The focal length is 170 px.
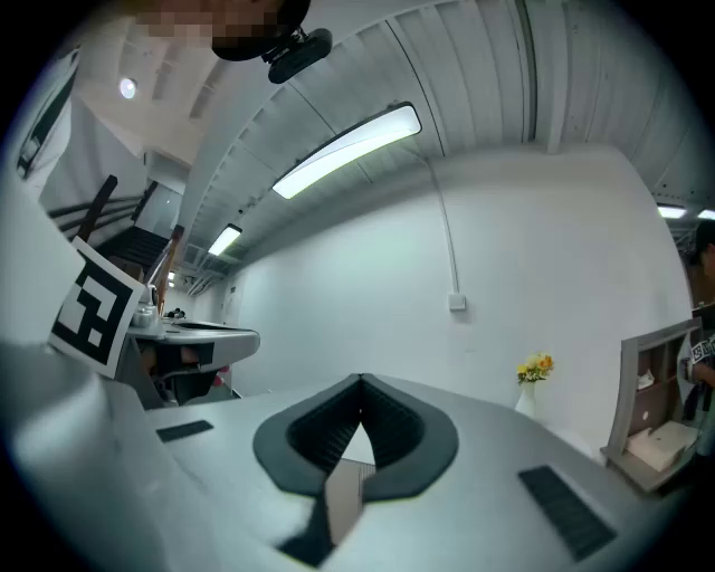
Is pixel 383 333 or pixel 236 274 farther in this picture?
pixel 236 274

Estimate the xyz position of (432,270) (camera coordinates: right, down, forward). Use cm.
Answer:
(45.6, -9.4, 99.5)

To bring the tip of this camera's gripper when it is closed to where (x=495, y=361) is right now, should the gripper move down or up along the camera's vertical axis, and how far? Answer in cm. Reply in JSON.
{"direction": "down", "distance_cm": 32.9}

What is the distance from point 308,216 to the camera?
2.012 m

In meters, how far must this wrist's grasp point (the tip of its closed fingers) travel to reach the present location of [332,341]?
1.243

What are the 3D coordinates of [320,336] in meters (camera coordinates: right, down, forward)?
(-0.327, 0.424, 1.355)

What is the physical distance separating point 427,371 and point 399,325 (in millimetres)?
316

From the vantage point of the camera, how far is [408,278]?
3.519 feet

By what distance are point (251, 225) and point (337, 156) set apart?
198.4 centimetres

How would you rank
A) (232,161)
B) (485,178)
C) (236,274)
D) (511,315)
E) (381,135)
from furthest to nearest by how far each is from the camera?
(236,274) > (232,161) > (485,178) > (381,135) > (511,315)

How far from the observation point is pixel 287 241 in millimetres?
2124

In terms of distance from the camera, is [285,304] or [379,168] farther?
[285,304]

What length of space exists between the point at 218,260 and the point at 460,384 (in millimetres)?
4577

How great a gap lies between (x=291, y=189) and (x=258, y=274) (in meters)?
1.641

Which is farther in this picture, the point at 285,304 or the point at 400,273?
the point at 285,304

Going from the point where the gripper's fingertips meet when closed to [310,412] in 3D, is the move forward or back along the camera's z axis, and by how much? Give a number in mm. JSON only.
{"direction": "back", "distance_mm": 44}

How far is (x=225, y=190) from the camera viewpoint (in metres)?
1.550

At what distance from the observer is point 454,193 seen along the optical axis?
3.395 ft

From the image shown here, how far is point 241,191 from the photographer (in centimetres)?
161.0

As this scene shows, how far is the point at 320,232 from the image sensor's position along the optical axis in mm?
1753

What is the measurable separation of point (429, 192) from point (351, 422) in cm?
144.1

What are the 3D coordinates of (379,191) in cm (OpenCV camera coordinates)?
(18.5, -87.9, 144.4)

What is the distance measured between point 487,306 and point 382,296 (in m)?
0.644

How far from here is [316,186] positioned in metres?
1.611

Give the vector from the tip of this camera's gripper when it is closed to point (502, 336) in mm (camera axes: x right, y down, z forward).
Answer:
(735, 206, 584)

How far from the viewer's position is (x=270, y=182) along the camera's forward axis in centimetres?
153.2

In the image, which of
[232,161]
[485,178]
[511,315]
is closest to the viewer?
[511,315]
